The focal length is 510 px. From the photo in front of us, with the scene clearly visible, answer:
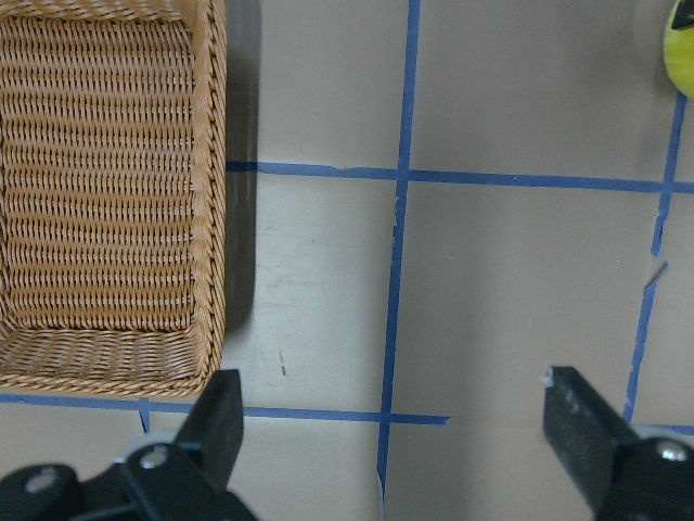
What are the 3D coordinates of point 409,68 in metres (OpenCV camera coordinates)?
(0.046, -0.164, 0.438)

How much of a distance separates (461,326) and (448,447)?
0.128m

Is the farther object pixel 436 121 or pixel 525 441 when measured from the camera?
pixel 525 441

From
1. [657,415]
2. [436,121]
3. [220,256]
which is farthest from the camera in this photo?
[657,415]

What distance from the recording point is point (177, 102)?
0.437 metres

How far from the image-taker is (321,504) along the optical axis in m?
0.523

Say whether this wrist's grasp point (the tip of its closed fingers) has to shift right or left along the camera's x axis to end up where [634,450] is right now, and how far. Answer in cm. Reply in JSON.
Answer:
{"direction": "right", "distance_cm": 4.6}

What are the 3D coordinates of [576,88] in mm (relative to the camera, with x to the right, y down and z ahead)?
(191, -148, 440)

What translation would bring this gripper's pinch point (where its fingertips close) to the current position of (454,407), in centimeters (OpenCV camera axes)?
(8.6, 10.8, 34.1)

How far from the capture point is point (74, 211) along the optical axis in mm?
455

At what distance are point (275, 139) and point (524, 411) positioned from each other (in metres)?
0.353

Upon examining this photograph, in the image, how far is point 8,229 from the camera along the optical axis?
457mm

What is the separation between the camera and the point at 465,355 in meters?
0.489

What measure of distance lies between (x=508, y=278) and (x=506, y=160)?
0.356 feet

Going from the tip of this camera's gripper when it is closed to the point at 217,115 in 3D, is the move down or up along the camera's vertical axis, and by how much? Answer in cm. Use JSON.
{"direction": "up", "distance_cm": 14.9}

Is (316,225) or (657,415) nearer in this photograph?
(316,225)

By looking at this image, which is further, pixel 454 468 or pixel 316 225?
pixel 454 468

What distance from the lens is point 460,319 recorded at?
0.482m

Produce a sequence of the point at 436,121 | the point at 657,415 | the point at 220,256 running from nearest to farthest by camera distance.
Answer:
the point at 220,256
the point at 436,121
the point at 657,415

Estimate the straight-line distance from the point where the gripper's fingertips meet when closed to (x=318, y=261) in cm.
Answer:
31.8

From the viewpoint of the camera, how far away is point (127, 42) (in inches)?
16.79

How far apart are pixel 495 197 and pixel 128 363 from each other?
14.22 inches

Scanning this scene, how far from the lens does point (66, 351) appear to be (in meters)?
0.460

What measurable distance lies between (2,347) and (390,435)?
0.371 m

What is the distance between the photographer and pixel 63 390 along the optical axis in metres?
0.426

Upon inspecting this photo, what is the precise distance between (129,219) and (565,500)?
511 millimetres

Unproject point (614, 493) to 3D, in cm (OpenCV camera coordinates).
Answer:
(4.2, 3.8, 8.2)
